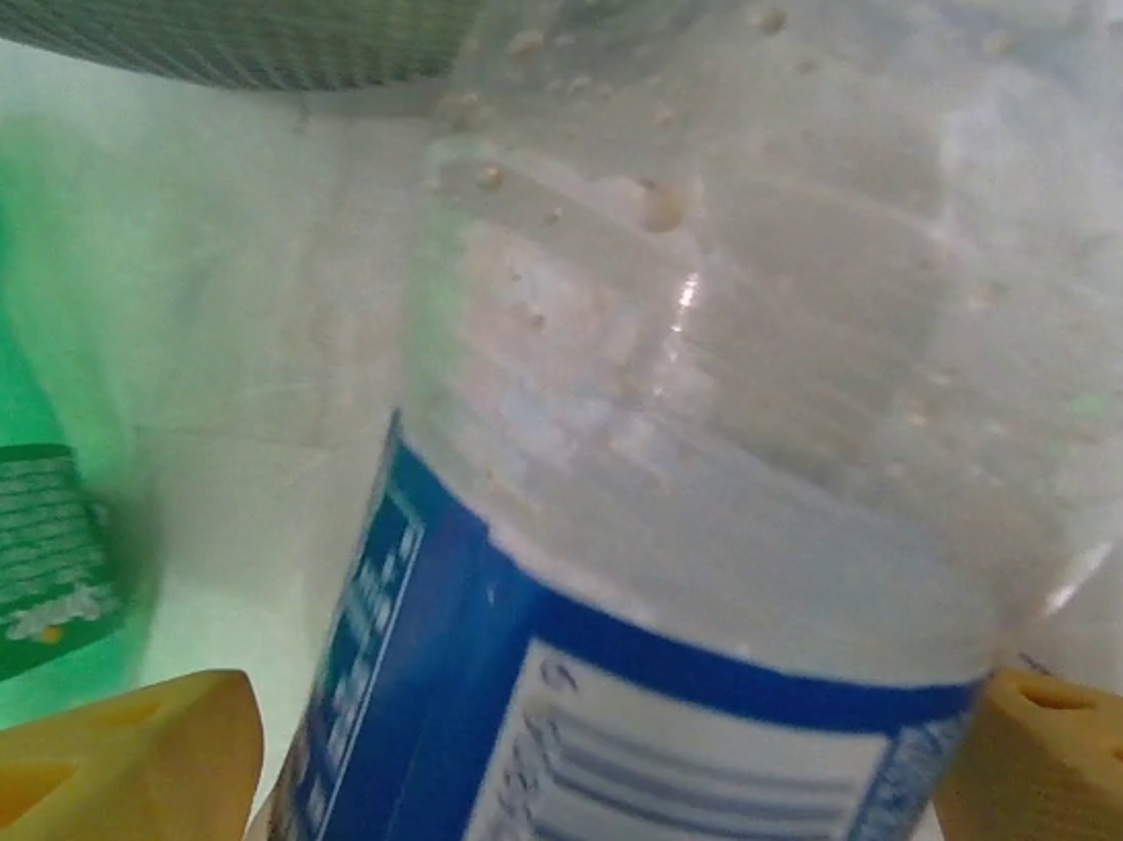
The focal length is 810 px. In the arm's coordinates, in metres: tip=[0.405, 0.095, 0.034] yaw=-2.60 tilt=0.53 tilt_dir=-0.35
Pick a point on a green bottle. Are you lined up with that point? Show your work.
Green bottle: pixel (29, 640)
Going straight down, the gripper lands at: (587, 712)
Gap right in the image ≈ -0.076 m
Gap up in the image ≈ 0.004 m
Image right, in the arm's axes = (cos(yaw), sin(yaw)) = (cos(-2.60), sin(-2.60)) = (-0.857, -0.516)
Image up, in the arm's axes = (-sin(yaw), cos(yaw)) = (0.516, -0.857)
Move = gap right · image right + gap up · image up = -0.076 · (-0.857, -0.516) + 0.004 · (0.516, -0.857) = (0.067, 0.036) m
Goal = tip + move = (0.405, 0.095) + (0.067, 0.036) = (0.472, 0.131) m
Distance to move = √(0.067² + 0.036²) = 0.076 m
Lined up (within 0.02 m)? 0.076 ≥ 0.02, so no
